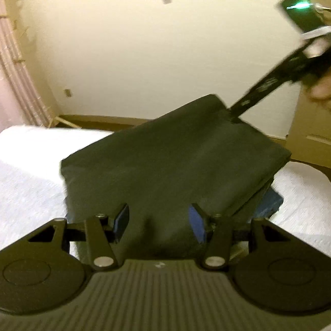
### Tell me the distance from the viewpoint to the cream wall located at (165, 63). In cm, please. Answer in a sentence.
In camera coordinates, the cream wall located at (165, 63) has a depth of 110.4 cm.

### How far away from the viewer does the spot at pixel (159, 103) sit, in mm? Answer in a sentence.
From the lens, the spot at pixel (159, 103) is about 1367 mm away.

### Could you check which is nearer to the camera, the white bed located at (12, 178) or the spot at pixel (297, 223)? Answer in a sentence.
Of the white bed located at (12, 178) and the spot at pixel (297, 223), the camera is closer to the spot at pixel (297, 223).

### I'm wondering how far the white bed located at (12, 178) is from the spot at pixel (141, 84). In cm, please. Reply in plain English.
Straight-line distance, the spot at pixel (141, 84) to the white bed located at (12, 178): 107.4 cm.

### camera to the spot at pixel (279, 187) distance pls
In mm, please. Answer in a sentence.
From the viewpoint of this photo, the spot at pixel (279, 187) is 342 mm away.

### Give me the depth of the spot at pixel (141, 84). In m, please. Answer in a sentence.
From where the picture was taken, the spot at pixel (141, 84) is about 1.289 m away.

